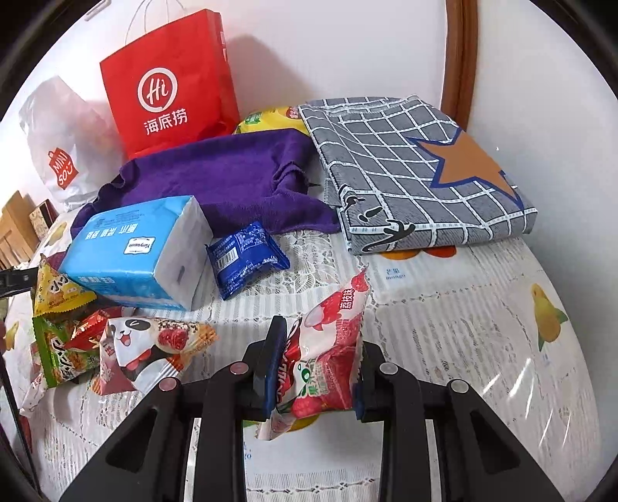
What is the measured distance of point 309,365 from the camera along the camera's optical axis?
80mm

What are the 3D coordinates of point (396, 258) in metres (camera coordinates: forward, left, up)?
(0.197, -0.071, 0.004)

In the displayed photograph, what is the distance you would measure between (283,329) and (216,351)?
0.076 metres

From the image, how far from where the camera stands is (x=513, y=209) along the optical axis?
19.7 cm

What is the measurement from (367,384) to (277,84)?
50.9 cm

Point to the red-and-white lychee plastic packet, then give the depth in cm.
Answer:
(328, 354), 7.9 cm

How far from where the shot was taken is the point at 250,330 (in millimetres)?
158

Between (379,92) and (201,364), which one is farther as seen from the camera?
(379,92)

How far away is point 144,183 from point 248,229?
29.0 centimetres

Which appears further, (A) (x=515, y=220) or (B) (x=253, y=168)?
(B) (x=253, y=168)

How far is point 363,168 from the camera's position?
0.748 ft

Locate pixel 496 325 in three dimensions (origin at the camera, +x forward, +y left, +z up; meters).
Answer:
(0.146, -0.147, -0.051)

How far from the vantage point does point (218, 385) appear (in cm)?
6.6

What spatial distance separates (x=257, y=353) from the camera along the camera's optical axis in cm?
8.7

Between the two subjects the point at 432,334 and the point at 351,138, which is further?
the point at 351,138

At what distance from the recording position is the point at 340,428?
0.113 m

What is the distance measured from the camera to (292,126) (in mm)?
346

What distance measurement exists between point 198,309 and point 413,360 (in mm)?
162
